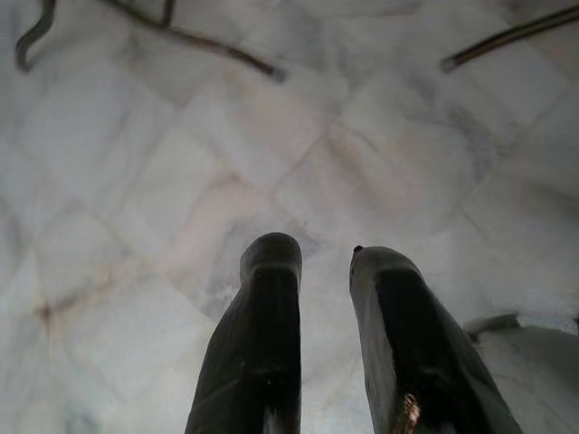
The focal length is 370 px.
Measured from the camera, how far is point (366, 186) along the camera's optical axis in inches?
26.94

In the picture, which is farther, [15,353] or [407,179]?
[15,353]

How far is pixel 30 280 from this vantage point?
815mm

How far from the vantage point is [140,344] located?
0.737 meters

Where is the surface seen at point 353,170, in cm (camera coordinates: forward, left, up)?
(69.5, -11.8, 8.5)

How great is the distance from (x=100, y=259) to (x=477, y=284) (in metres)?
0.749

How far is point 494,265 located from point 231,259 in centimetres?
47.5

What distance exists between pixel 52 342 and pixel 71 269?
0.157 meters

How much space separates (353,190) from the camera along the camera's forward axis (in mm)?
688

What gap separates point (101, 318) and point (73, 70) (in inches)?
22.82

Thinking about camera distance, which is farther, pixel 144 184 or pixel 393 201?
pixel 144 184

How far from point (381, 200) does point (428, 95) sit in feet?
0.781

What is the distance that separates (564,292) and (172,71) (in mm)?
881

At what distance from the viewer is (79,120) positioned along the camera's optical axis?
2.771ft

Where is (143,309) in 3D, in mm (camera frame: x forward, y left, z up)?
(746, 300, -192)

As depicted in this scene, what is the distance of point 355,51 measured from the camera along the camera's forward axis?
2.549 ft

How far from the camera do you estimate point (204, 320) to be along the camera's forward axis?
0.709 m

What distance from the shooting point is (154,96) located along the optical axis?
82.4cm

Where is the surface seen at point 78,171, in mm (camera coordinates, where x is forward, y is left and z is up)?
(830, 482, 100)

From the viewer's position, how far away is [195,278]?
72.6 cm

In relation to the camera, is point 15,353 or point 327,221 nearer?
point 327,221
